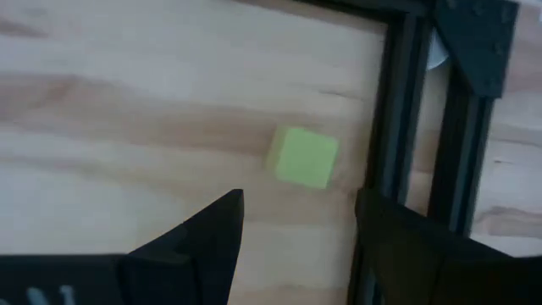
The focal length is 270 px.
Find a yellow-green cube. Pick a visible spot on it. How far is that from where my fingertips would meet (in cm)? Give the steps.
Where the fingertips would meet: pixel (301, 201), depth ≈ 10.9 cm
Yellow-green cube: pixel (302, 157), depth ≈ 14.7 cm
Ahead = object depth − fingertip depth = 14.7 − 10.9 = 3.8 cm
Right of the fingertips ≈ 0.4 cm
Down from the fingertips ≈ -1.7 cm
Straight-line distance = √(ahead² + right² + down²) = √(3.8² + 0.4² + (-1.7)²) = 4.2 cm
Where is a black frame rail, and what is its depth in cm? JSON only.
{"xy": [396, 127], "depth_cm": 16.7}
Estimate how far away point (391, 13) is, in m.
0.167
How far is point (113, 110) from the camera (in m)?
0.152
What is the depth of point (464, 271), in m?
0.052
